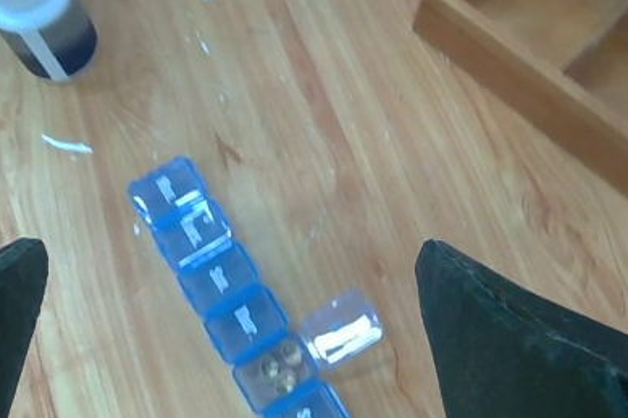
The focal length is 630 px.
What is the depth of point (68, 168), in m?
0.381
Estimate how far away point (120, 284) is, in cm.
35.6
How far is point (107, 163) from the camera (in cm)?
38.1
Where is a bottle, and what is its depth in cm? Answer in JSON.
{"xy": [29, 0], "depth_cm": 33.0}
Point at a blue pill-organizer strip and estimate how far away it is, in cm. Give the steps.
Location: (302, 413)
Edge pixels: (206, 330), (272, 292)
Size in pixels = sqrt((272 - 206)**2 + (330 - 292)**2) = 76 px
Real size ~ 3.9 cm
Distance from the camera = focal length * real size / size in pixels = 630 * 3.9 / 76 = 32.3 cm
